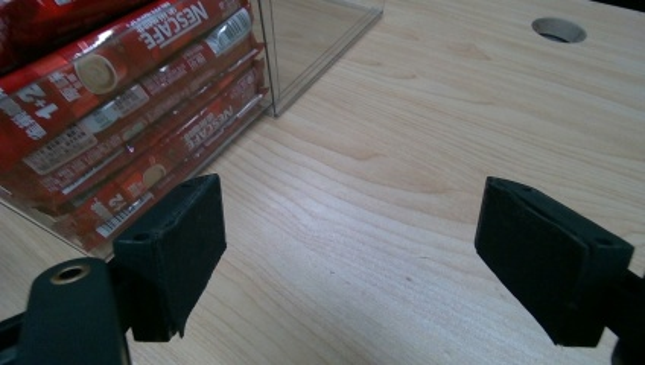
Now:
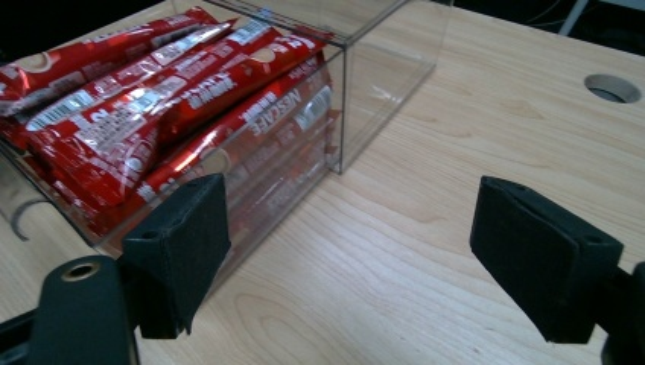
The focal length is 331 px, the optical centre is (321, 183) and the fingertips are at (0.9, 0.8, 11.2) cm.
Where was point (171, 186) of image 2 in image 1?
[36, 93]
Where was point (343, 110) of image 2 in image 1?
[266, 39]
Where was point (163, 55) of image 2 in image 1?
out of view
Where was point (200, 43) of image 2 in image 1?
out of view
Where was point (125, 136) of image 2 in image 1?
out of view
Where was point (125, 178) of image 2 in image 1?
out of view
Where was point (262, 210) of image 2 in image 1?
[179, 146]
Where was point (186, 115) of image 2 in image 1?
[48, 11]
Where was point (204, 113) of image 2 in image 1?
[76, 14]
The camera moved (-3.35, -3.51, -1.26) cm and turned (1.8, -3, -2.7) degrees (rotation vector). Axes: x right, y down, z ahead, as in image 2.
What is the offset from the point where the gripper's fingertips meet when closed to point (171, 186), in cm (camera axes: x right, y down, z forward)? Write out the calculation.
Match in image 1: (36, 93)
Lens distortion: small
Corrected for the turn = (36, 93) rotated by (-1.8, 3, 2.7) degrees = (71, 95)
Parallax in x = 71 - 171 = -100 px
Pixels from centre = 71 - 321 = -250 px
Depth = (focal length × move right - pixels from centre × move ahead) / parallax = (331 × (-3.35) - (-250) × (-1.26)) / (-100) = (-1108.85 - 315) / (-100) = -1423.85 / (-100) = 14.2 cm
Right of the camera = (x - centre x) × depth / focal length = (171 - 321) × 14.2 / 331 = -6.4 cm
Down from the camera = (y - centre y) × depth / focal length = (186 - 183) × 14.2 / 331 = 0.1 cm
From the fingertips = (right, down, depth) - fingertips = (-6.4, 0.1, 14.2) - (0.9, 0.8, 11.2) = (-7.3, -0.7, 3.0) cm
Between the fingers? no
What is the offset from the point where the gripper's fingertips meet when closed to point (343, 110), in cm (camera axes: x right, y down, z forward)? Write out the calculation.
Match in image 1: (266, 39)
Lens distortion: small
Corrected for the turn = (266, 39) rotated by (-1.8, 3, 2.7) degrees = (291, 50)
Parallax in y = 50 - 110 = -60 px
Pixels from centre = 50 - 183 = -133 px
Depth = (focal length × move down - pixels from centre × move ahead) / parallax = (331 × (-3.51) - (-133) × (-1.26)) / (-60) = (-1161.81 - 167.58) / (-60) = -1329.39 / (-60) = 22.2 cm
Right of the camera = (x - centre x) × depth / focal length = (343 - 321) × 22.2 / 331 = 1.5 cm
Down from the camera = (y - centre y) × depth / focal length = (110 - 183) × 22.2 / 331 = -4.9 cm
From the fingertips = (right, down, depth) - fingertips = (1.5, -4.9, 22.2) - (0.9, 0.8, 11.2) = (0.6, -5.7, 11.0) cm
Between the fingers? no
